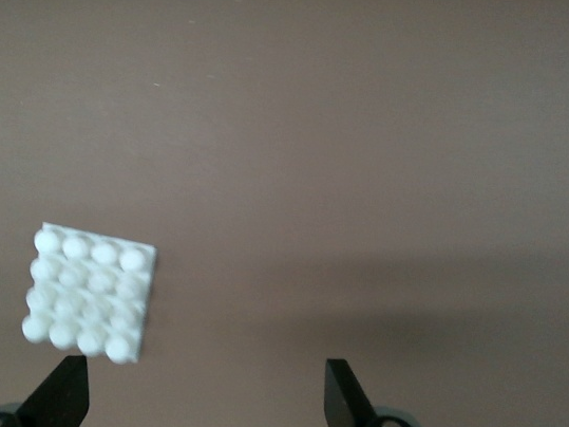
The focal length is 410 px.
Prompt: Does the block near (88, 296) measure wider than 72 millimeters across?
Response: Yes.

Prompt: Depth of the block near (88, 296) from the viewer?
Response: Around 0.434 meters.

